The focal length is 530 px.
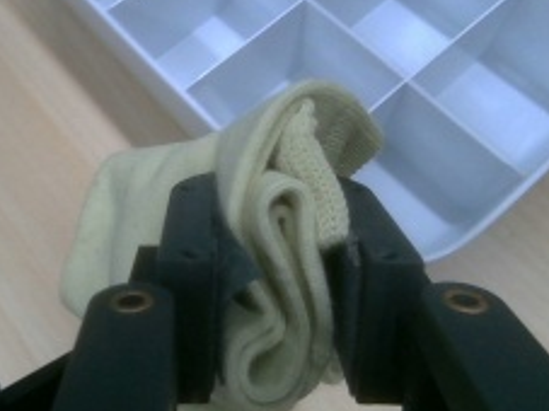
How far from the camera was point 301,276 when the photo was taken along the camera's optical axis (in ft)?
0.281

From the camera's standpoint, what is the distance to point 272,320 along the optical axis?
0.083 metres

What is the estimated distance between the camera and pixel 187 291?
0.071m

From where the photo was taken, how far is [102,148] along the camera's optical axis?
28.1 cm

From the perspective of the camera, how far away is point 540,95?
0.281 meters

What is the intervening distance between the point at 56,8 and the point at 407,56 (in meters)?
0.215

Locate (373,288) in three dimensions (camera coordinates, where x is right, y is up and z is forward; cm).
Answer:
(1.3, -1.1, 7.5)

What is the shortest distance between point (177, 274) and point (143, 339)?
1.2 centimetres

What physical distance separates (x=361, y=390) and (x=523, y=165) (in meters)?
0.223

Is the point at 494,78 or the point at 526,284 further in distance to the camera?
the point at 494,78

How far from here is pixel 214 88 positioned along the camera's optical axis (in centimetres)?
24.3

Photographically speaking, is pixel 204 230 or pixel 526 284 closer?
pixel 204 230

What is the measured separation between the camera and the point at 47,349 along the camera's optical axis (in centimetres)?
24.8

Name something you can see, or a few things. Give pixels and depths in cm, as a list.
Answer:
- rolled pale yellow sock [274,242]: 8.4 cm

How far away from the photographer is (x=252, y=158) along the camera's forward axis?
0.290 ft

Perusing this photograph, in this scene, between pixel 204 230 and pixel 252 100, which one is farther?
pixel 252 100

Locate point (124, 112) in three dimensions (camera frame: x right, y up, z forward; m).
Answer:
(-0.085, 0.053, 0.288)

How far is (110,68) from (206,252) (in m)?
0.256
